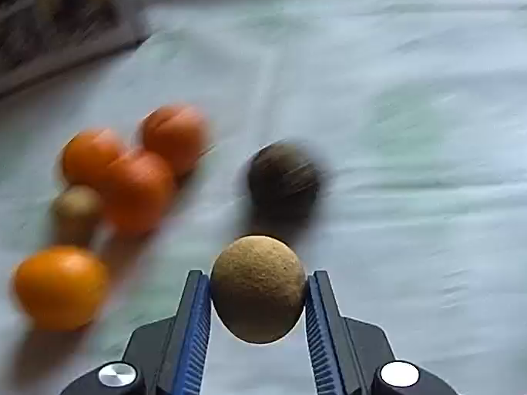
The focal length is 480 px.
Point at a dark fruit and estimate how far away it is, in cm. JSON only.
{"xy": [282, 175], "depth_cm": 20.9}
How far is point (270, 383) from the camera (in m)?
0.162
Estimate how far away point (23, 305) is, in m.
0.184
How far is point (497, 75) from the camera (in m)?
0.260
